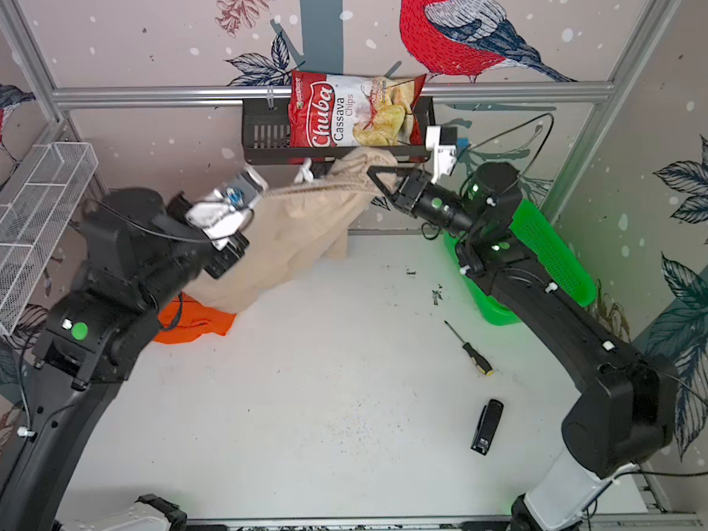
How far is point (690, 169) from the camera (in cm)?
76.2
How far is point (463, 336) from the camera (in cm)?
101.1
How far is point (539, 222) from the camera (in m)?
1.16
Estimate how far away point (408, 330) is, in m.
1.04
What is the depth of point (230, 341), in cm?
100.8
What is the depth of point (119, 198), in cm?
40.1
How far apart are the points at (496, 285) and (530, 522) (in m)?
0.37
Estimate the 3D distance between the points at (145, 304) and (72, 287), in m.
0.07
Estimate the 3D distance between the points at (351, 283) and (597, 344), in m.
0.65
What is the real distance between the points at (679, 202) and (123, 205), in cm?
92.1
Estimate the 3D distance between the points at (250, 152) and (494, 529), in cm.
84.4
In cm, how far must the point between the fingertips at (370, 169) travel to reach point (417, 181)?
9.8
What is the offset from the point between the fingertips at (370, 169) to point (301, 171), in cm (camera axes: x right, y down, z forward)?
-11.2, 1.7, -6.6
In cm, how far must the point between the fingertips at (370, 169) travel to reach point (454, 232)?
17.2
